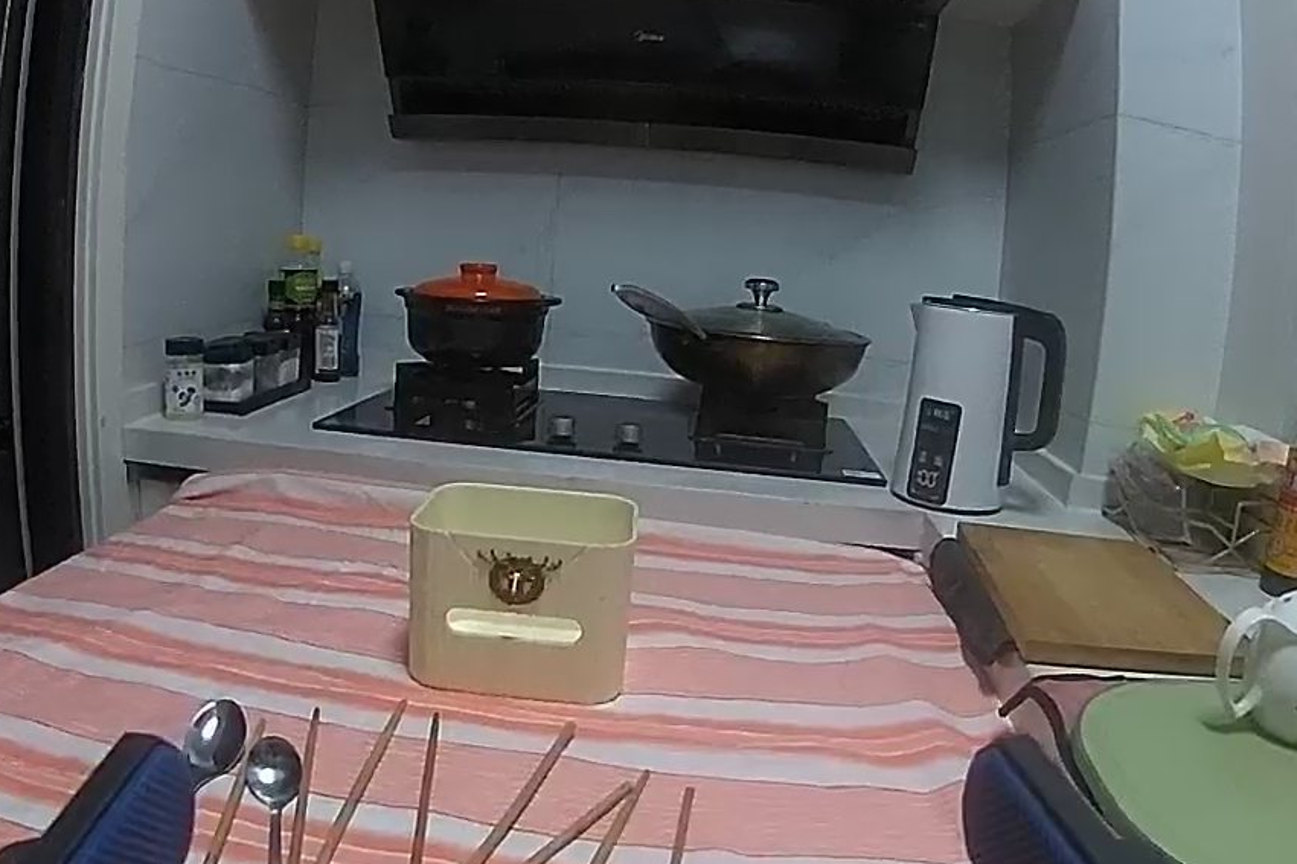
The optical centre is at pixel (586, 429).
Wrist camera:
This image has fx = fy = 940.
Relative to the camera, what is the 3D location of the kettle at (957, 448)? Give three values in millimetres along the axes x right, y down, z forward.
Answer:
(441, -14, 1010)
